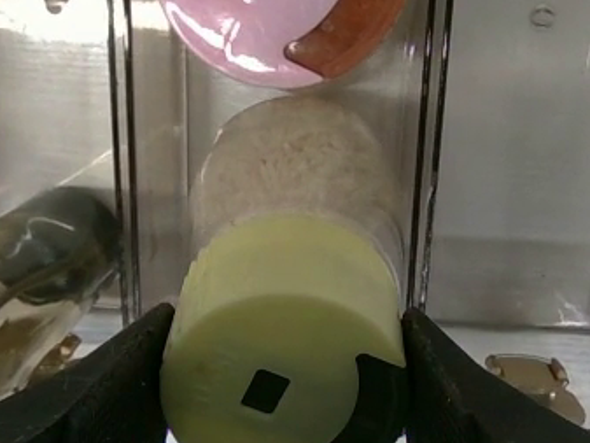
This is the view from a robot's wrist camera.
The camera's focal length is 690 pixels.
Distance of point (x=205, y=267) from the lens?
13.3 centimeters

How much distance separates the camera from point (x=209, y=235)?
14.8 centimeters

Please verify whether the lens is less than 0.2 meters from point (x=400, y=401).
yes

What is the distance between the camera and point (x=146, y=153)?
24.3 centimeters

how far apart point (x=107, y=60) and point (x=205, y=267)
12.9 centimeters

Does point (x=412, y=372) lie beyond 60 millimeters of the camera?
yes

